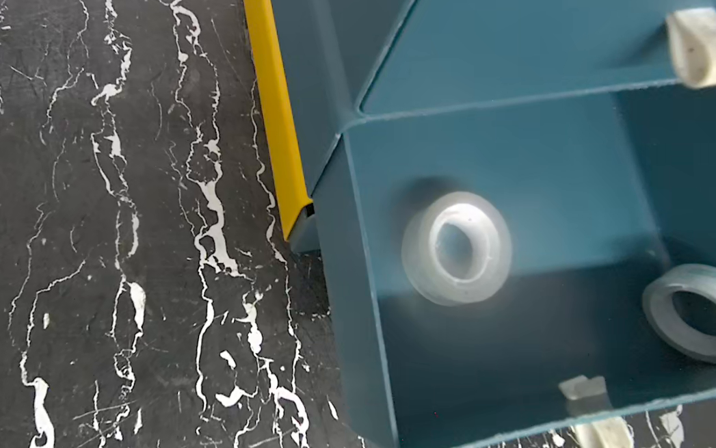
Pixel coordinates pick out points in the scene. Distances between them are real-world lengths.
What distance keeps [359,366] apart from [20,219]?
224mm

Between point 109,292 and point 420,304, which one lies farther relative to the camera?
point 109,292

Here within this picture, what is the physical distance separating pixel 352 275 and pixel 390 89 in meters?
0.066

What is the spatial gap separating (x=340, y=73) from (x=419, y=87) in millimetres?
27

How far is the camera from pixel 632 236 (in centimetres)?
27.2

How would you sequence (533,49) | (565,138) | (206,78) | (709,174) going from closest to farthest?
(533,49)
(709,174)
(565,138)
(206,78)

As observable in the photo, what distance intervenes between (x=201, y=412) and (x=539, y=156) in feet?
0.749

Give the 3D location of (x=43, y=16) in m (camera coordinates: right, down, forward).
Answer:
(-0.222, -0.138, 0.290)

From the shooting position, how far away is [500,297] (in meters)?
0.243

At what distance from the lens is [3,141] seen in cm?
25.8

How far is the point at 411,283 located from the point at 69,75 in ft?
0.845

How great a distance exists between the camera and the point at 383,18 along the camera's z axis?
12.4 cm

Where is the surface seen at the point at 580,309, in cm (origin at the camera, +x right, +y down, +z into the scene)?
(10.5, 4.0, 25.3)

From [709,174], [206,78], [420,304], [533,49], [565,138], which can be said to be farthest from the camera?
[206,78]

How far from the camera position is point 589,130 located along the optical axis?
282 mm

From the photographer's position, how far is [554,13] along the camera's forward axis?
0.133 meters

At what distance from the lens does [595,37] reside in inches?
5.95

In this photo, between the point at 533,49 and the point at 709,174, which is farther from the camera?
the point at 709,174

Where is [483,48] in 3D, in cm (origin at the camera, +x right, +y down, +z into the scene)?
(3.3, -4.5, 13.9)

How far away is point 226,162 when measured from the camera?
299 mm

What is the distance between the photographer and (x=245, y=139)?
0.308m

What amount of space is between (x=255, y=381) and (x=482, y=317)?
5.14 inches

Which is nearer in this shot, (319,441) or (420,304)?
(420,304)
